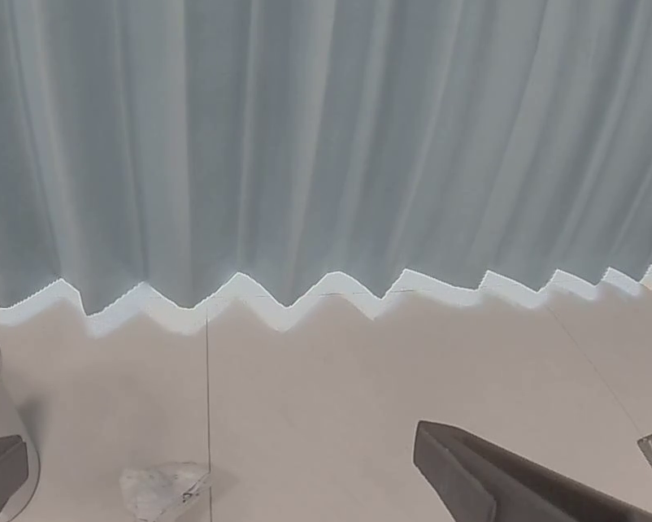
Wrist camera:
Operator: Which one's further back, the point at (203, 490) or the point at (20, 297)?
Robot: The point at (20, 297).
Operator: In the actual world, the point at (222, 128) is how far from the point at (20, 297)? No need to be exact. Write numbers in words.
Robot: Twenty-one inches.
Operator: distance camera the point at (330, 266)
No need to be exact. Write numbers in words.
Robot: Thirty-three inches.
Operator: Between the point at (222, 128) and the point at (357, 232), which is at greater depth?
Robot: The point at (357, 232).
